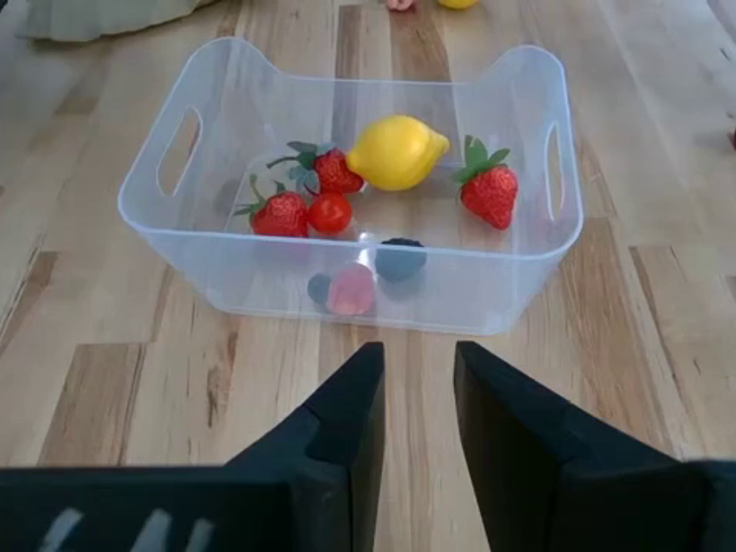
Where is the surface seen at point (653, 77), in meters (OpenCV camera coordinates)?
(0.215, -0.149, 0.368)

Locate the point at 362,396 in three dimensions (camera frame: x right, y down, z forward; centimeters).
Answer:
(-0.1, 1.9, 7.9)

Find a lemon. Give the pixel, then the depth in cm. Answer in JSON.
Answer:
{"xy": [397, 154], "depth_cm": 27.6}

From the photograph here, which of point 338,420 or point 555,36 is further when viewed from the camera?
point 555,36

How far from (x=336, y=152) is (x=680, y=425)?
0.764 ft

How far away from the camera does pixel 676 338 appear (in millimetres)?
255

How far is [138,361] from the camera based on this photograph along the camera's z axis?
26.3 centimetres

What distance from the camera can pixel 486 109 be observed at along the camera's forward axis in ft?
1.092

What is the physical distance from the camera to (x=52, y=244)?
0.308 m

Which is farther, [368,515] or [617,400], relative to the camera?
[617,400]

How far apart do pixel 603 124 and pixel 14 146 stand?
0.415m

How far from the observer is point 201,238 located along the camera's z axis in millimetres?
208

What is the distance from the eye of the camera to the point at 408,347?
0.854 ft

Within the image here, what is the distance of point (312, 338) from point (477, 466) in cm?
18.4

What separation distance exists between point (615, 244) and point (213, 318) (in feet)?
0.766

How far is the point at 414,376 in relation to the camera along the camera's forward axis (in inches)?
9.89

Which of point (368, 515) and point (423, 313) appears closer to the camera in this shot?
point (368, 515)

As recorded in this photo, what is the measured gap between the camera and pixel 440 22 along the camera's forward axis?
16.49 inches
